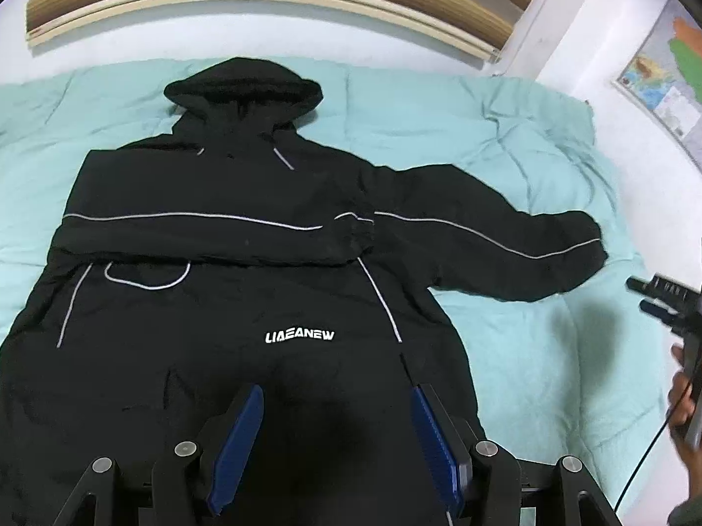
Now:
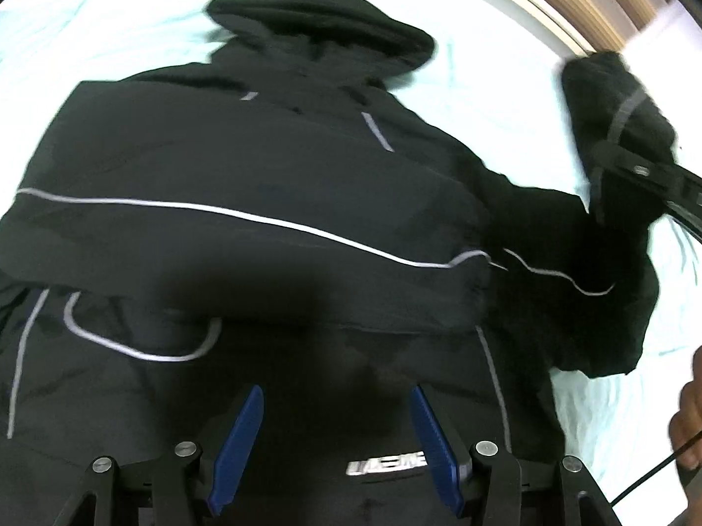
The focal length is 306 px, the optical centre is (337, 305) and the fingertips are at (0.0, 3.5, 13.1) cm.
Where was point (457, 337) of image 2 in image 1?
[340, 264]
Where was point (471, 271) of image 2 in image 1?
[344, 225]
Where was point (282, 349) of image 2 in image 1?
[225, 276]
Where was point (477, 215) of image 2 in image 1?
[352, 196]
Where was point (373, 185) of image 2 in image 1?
[275, 189]
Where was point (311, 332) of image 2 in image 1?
[249, 267]
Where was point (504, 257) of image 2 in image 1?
[380, 216]
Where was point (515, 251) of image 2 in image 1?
[392, 211]
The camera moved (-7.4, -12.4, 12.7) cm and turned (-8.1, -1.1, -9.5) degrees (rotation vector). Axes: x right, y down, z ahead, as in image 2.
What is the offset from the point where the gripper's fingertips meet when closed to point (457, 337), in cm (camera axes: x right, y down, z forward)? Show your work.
Match in image 1: (340, 264)
Lens distortion: small
With the camera's turn undone = (340, 264) rotated by (8.1, 1.1, 9.5) degrees = (357, 221)
Parallax in y = 221 - 337 = -116 px
Pixels from centre = 221 - 305 = -84 px
Depth = (focal length · move down - pixels from centre · move ahead) / parallax = (306 · (-12.4) - (-84) · 12.7) / (-116) = (-3794.4 - (-1066.8)) / (-116) = -2727.6 / (-116) = 23.5 cm
Right of the camera ≈ 9.7 cm
Down from the camera ≈ 2.6 cm
From the fingertips = (right, down, depth) - fingertips = (9.7, 2.6, 23.5) - (0.0, 3.5, 13.1) = (9.7, -0.9, 10.4) cm
Is that point where the fingertips would close? no
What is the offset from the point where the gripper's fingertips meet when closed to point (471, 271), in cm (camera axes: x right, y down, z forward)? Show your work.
Match in image 1: (344, 225)
Lens distortion: too large to triangulate
Depth ≈ 25.1 cm
Right of the camera ≈ 11.8 cm
Down from the camera ≈ -3.0 cm
From the fingertips = (right, down, depth) - fingertips = (11.8, -3.0, 25.1) - (0.0, 3.5, 13.1) = (11.8, -6.5, 12.0) cm
Is that point where the fingertips would close? no
